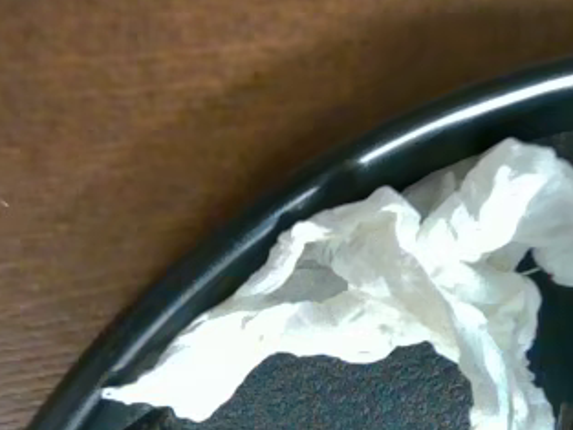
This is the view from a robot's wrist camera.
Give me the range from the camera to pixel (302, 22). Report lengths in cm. 14.1
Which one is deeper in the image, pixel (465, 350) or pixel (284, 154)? pixel (284, 154)
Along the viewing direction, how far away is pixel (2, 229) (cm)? 14.3
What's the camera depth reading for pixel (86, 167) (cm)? 14.2
